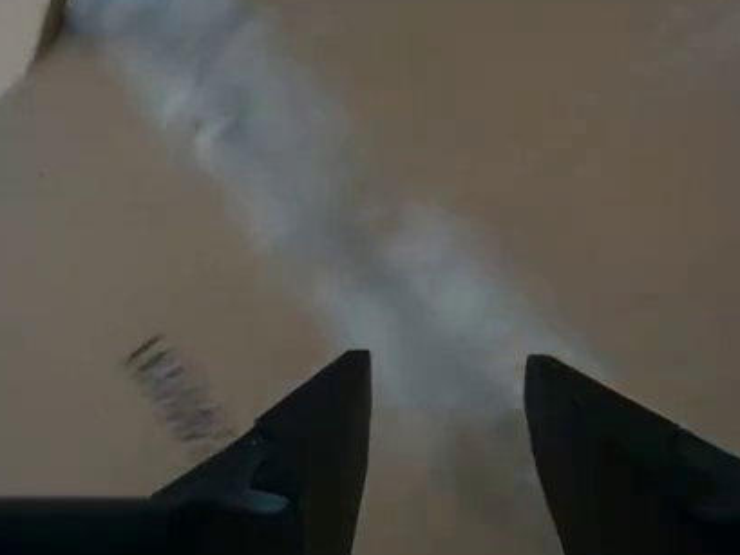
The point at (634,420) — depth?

7.5 cm

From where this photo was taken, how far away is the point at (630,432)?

7.2 cm

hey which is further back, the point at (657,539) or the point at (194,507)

the point at (657,539)

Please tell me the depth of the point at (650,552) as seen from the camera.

6.4 cm

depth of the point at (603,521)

7.5 cm

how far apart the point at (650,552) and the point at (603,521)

1.1 cm

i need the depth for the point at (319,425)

7.5 cm

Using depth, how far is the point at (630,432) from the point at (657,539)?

1.3 cm

